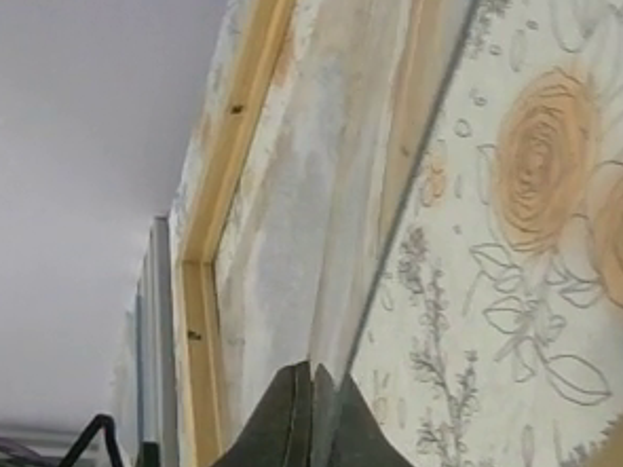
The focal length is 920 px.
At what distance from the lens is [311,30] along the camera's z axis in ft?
1.244

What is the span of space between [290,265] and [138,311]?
0.434 meters

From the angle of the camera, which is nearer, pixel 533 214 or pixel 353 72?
pixel 533 214

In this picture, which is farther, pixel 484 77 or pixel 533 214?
pixel 484 77

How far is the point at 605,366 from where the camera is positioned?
163 millimetres

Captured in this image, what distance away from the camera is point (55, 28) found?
2.055 ft

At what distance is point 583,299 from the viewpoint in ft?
0.564

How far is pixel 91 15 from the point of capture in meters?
0.623

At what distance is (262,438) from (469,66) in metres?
0.149

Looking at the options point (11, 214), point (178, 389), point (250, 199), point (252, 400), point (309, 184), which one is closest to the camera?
point (309, 184)

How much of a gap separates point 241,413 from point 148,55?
33.3 centimetres

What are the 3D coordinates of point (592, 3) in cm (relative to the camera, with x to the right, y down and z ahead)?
(5.6, -4.6, 18.4)

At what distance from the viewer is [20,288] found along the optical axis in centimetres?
77.6

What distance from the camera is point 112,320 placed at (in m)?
0.818

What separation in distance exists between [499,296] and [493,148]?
0.036 meters

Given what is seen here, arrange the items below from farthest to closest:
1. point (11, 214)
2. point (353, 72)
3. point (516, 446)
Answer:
point (11, 214) → point (353, 72) → point (516, 446)

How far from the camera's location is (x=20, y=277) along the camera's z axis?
2.522ft

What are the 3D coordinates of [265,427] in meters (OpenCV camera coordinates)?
(-0.006, 0.024, 0.110)

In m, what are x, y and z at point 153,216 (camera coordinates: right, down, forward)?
(-0.128, -0.013, 0.744)

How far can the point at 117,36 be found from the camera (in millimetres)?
636

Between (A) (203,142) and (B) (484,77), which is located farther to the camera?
(A) (203,142)

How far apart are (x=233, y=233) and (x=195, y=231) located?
0.035m

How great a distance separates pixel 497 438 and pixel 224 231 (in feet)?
0.991
